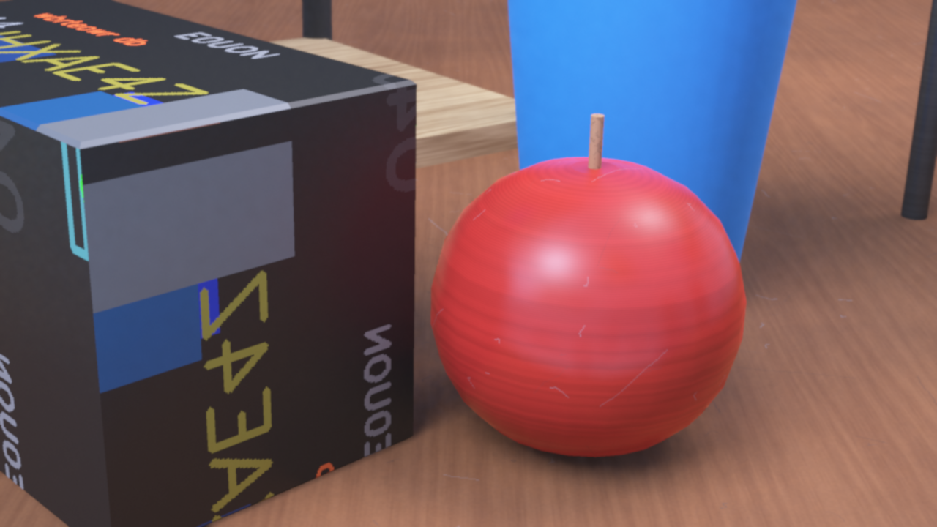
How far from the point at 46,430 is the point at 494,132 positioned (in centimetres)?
25.7

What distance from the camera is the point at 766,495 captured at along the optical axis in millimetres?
249

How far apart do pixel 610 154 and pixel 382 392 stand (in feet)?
0.28

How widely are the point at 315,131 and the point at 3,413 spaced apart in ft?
0.26

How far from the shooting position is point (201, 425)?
0.746 ft

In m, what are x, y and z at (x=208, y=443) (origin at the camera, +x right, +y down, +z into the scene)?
(-0.045, 0.031, 0.229)

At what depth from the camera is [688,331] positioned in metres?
0.23

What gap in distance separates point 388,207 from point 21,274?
0.07m

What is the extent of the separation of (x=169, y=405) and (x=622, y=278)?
0.08 m

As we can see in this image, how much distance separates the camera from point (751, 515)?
24.3 centimetres

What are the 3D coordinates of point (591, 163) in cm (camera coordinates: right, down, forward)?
(2.3, -1.9, 25.0)

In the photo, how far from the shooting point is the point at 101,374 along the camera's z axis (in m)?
0.21

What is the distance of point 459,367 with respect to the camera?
24.7 cm

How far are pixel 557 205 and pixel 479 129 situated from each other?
22.0 centimetres

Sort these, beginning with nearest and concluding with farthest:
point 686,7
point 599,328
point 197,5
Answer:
point 599,328 → point 686,7 → point 197,5

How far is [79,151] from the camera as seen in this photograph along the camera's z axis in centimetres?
19.7

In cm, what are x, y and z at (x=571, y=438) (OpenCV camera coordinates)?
(1.9, 3.2, 24.3)

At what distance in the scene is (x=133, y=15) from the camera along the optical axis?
0.29m

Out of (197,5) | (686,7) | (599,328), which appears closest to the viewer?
(599,328)

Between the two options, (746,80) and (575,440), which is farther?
(746,80)

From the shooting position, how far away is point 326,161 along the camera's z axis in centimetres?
23.1
